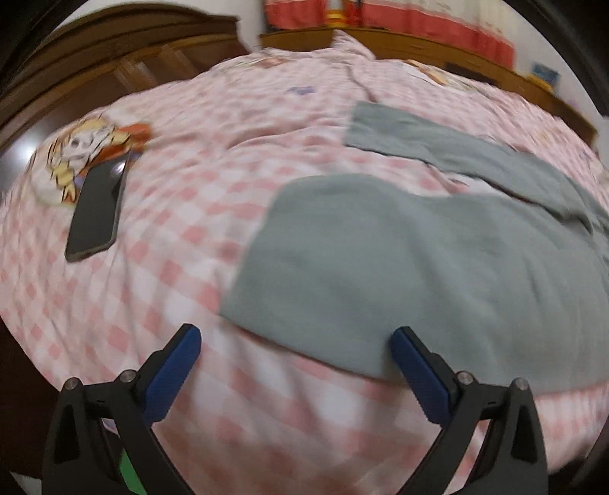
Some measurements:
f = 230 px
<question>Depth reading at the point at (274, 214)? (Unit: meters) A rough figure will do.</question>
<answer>In this image, the depth of the point at (274, 214) is roughly 0.16 m.</answer>
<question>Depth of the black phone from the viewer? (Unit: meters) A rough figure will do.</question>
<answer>The black phone has a depth from the camera of 0.20 m.</answer>
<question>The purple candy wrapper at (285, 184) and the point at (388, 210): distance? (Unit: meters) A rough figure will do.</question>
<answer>I can't see the purple candy wrapper here.</answer>
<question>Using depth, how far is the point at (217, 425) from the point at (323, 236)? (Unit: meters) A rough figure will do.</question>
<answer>The distance separating the point at (217, 425) and the point at (323, 236) is roughly 0.13 m.</answer>
